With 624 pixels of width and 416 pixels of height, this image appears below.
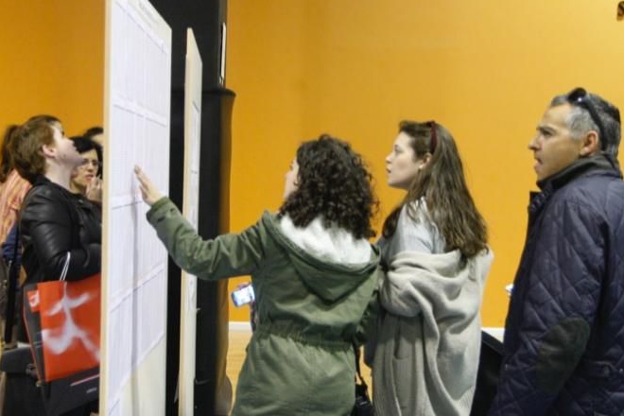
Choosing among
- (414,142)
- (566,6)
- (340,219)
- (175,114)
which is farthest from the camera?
(566,6)

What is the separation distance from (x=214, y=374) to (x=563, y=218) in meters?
2.47

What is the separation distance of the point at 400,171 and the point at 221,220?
5.09ft

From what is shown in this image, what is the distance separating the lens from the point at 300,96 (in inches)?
292

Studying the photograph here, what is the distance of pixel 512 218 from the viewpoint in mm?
7477

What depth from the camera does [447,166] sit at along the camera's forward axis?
280cm

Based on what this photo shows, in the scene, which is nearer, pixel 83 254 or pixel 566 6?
pixel 83 254

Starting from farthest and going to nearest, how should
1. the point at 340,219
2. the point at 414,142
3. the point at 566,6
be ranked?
1. the point at 566,6
2. the point at 414,142
3. the point at 340,219

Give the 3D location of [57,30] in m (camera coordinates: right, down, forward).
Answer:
(-2.09, -1.46, 7.37)

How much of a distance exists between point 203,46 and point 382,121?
3570 millimetres

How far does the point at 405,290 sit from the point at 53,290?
3.26ft

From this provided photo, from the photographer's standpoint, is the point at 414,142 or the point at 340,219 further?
the point at 414,142

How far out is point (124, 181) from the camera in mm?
2192

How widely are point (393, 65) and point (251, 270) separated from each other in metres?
5.22

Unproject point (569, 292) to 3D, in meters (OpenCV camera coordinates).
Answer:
(0.57, 0.19, 2.07)

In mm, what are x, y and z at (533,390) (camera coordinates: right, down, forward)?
(502, 413, 2107)

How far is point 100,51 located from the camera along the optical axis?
24.4 feet

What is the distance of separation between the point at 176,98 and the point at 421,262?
165 cm

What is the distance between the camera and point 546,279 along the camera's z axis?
2097 mm

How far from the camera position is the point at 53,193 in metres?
2.78

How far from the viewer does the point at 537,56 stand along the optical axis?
7.37 m

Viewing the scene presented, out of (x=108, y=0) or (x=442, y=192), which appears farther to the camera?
(x=442, y=192)

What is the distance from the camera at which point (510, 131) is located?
7.41 m
